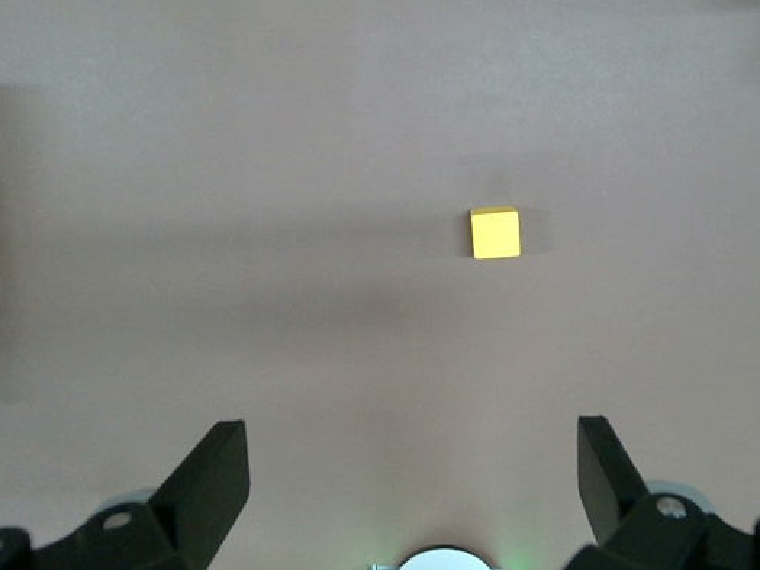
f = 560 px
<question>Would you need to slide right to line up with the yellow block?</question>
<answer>yes</answer>
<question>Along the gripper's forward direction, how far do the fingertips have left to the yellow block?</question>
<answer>44.0 cm</answer>
